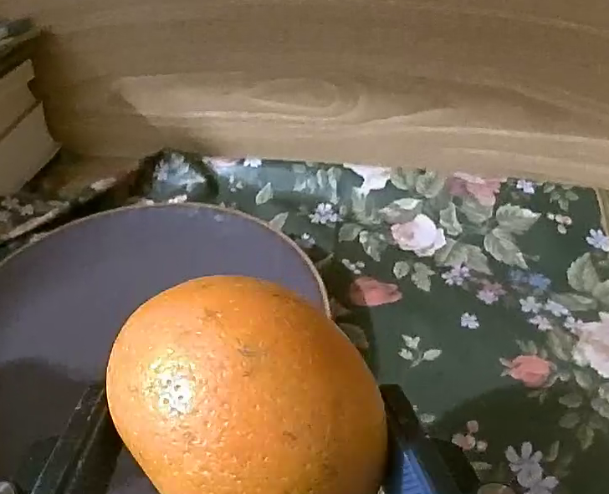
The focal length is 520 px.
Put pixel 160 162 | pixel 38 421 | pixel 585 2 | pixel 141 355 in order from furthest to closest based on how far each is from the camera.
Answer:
1. pixel 160 162
2. pixel 585 2
3. pixel 38 421
4. pixel 141 355

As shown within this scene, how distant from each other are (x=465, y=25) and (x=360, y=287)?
0.181m

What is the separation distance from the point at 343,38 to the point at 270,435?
299 millimetres

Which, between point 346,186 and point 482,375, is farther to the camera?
point 346,186

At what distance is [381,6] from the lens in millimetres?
304

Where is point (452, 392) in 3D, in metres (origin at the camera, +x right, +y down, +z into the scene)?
(0.066, 0.063, 0.215)

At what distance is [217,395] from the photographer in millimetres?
81

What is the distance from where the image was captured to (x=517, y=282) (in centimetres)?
28.1

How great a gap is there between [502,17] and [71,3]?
1.016ft

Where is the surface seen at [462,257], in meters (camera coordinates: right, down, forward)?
(0.095, 0.005, 0.303)

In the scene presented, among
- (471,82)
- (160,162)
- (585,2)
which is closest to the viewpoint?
(585,2)

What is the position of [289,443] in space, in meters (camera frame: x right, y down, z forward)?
(-0.002, 0.031, 0.079)

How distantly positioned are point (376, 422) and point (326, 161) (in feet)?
0.981

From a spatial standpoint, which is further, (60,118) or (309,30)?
(60,118)

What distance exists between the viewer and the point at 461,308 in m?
0.254

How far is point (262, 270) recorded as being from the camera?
0.862 ft

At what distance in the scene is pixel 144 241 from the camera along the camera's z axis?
28.8cm

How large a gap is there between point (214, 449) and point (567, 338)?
8.34 inches

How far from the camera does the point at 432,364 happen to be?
0.744 feet

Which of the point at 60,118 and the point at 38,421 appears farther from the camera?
the point at 60,118

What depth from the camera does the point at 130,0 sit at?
0.332 meters

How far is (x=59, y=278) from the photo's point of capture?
0.876 ft

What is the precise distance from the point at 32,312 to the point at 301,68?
0.768ft
